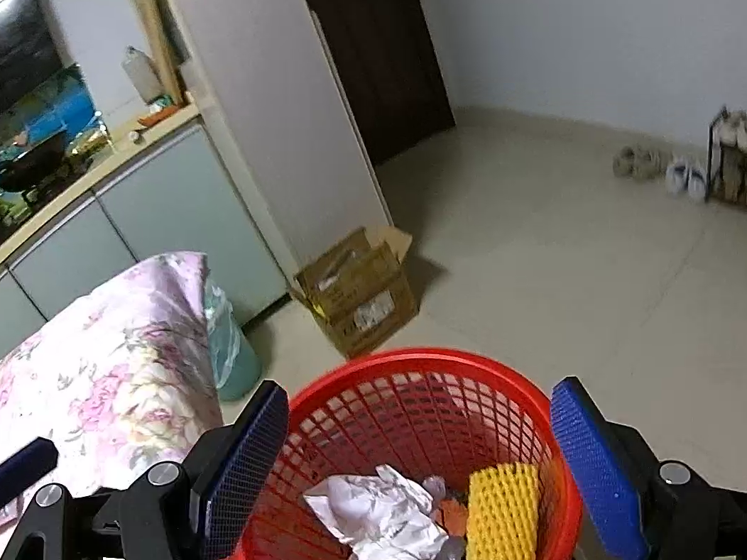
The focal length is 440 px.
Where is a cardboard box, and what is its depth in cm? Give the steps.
Pixel: (360, 294)
Edges: (318, 323), (404, 260)
Span in pixels = sqrt((404 - 318)**2 + (323 - 260)**2) = 107 px
Actual span ~ 28.5 cm
Distance from the camera = focal length * actual span / span in pixels = 440 * 28.5 / 107 = 117.2 cm
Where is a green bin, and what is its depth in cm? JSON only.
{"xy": [225, 358], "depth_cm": 113.5}
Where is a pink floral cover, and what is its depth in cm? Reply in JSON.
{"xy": [90, 379], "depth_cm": 34.1}
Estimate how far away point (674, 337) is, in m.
0.963
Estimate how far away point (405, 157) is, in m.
2.229
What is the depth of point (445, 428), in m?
0.310
